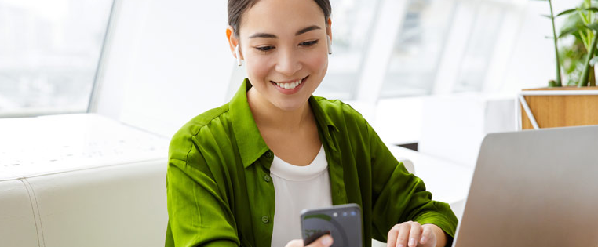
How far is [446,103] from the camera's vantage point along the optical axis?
385cm

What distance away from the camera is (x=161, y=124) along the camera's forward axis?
300cm

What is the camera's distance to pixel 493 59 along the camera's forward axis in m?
6.66

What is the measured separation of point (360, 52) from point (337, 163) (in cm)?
403

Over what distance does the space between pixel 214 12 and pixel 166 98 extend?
1.83 feet

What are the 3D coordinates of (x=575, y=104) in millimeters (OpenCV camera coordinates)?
(1019, -69, 2221)

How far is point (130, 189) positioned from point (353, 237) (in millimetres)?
942

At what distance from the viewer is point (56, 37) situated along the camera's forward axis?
9.98 ft

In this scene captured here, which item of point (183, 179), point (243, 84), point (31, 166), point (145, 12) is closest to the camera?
point (183, 179)

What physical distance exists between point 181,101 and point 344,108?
64.9 inches

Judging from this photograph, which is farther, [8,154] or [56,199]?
[8,154]

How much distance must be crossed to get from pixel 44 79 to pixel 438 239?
251 cm

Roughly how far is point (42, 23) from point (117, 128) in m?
0.95

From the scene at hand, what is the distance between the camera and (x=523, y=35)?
641cm

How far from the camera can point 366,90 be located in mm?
5139

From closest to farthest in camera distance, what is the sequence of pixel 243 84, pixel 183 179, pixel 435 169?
pixel 183 179, pixel 243 84, pixel 435 169

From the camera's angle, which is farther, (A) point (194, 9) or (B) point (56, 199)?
(A) point (194, 9)

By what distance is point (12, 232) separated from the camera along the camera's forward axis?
1.33 metres

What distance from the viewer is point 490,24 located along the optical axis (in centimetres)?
643

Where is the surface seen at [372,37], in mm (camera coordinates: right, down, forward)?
(623, -733, 5170)

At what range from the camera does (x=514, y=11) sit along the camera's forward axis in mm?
6413

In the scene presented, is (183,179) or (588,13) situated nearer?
(183,179)

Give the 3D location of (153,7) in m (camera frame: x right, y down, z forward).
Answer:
(-0.69, -0.55, 2.90)
